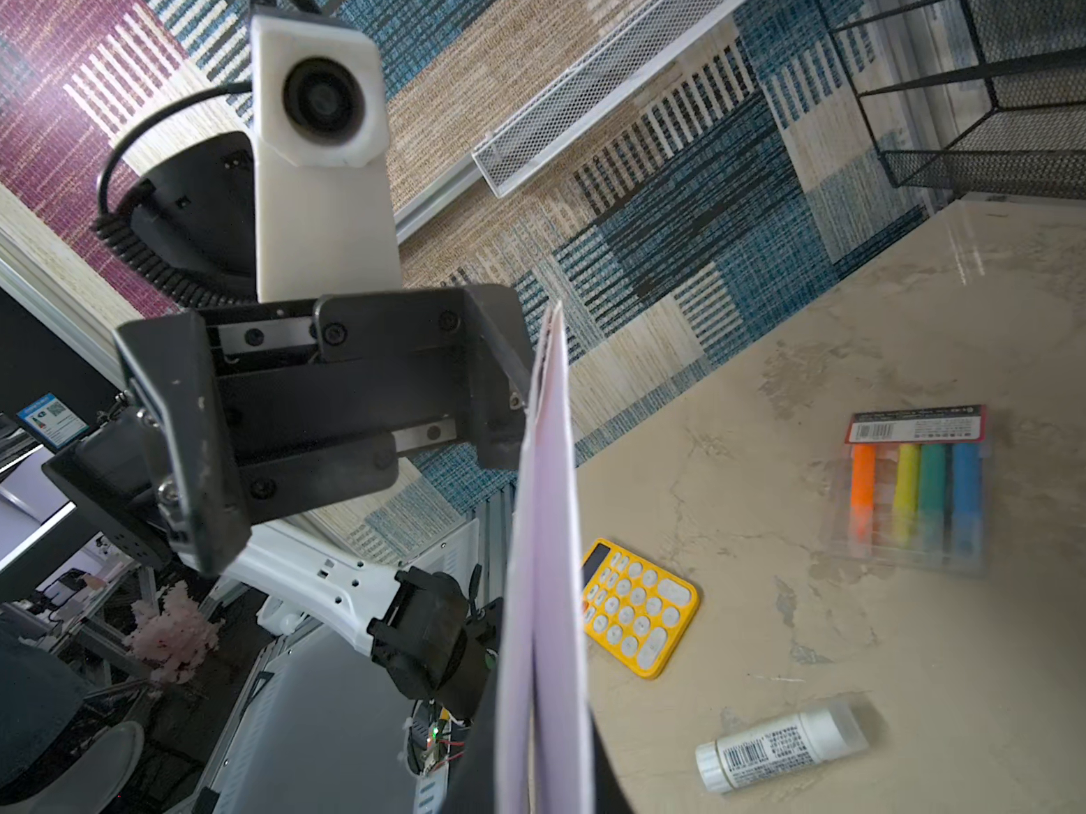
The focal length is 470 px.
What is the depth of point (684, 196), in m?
0.630
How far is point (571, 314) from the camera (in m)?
0.680
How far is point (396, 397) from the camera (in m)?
0.180
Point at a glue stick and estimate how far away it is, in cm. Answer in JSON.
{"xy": [813, 736], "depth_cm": 28.2}
